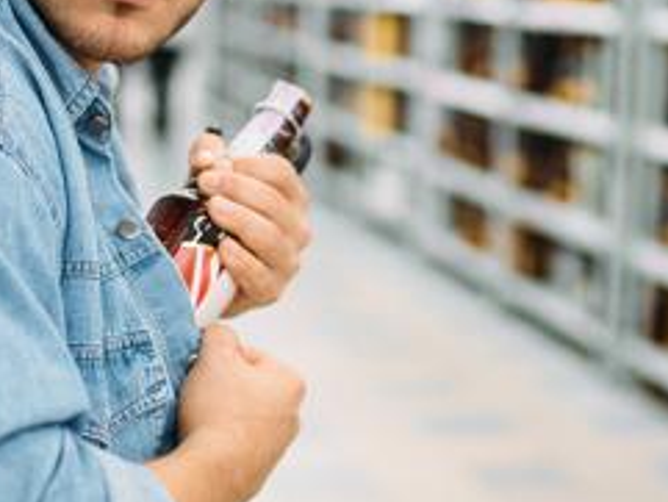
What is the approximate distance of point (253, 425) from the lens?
1162 mm

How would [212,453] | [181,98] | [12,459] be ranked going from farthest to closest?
[181,98] > [212,453] > [12,459]

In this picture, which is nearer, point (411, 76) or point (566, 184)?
point (566, 184)

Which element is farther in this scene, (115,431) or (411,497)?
(411,497)

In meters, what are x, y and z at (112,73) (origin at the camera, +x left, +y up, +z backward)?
(0.18, 0.15, -1.37)

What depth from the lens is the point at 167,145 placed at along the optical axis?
1303cm

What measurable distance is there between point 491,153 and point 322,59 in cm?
295

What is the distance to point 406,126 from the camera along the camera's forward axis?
9.65 m

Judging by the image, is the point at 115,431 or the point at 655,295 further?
the point at 655,295

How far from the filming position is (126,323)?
3.77 feet

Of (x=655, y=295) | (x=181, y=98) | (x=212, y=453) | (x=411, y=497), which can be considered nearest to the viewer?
(x=212, y=453)

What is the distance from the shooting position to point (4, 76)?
1.05 m

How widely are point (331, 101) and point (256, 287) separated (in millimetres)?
9836

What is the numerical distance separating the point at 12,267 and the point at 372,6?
8.83 metres

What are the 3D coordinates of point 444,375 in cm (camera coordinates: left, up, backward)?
(-42, -48, -640)

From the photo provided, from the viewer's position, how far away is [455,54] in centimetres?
853

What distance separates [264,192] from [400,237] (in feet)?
27.1

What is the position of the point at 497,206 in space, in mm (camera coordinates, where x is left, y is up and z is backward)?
(-756, 206, -7696)

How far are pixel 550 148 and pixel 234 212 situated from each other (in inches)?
247

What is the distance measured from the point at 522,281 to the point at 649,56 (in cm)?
167

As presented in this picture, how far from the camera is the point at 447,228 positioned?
879 centimetres

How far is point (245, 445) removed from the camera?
115cm

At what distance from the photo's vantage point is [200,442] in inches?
44.6
